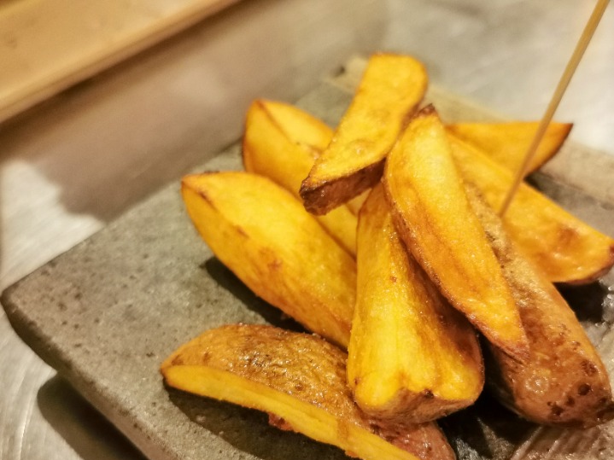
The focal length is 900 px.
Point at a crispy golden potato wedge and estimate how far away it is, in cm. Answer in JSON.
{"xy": [305, 397], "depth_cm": 23.2}
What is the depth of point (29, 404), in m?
0.297
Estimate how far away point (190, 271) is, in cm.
30.3
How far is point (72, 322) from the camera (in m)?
0.284
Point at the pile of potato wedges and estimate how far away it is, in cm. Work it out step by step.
Pixel: (394, 276)
Endpoints: (182, 183), (605, 371)
Span in pixels = √((605 - 182)² + (371 - 183)²) = 463 px
Actual span ≈ 12.5 cm
Depth = focal length · actual span / span in pixels = 900 · 12.5 / 463 = 24.3 cm
